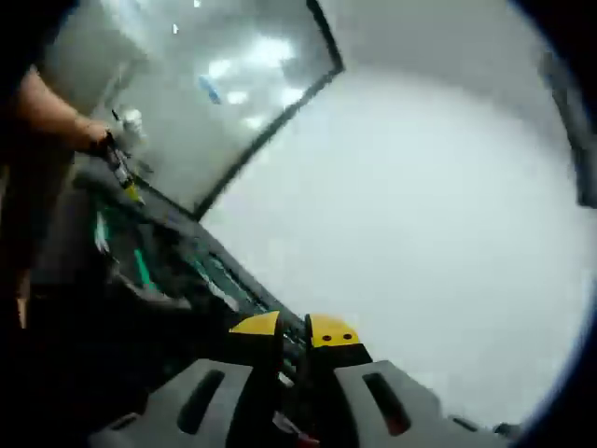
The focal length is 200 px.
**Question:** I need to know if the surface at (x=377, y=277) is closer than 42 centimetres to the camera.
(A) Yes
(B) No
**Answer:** B

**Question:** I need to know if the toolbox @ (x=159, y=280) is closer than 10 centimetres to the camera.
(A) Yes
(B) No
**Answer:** B

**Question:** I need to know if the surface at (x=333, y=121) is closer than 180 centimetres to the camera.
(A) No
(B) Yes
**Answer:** B

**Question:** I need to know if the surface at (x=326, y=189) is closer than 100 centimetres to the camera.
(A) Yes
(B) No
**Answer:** A

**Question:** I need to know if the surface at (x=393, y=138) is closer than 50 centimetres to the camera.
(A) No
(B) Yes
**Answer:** A

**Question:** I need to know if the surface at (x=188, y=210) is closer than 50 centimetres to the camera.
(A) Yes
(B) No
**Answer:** B

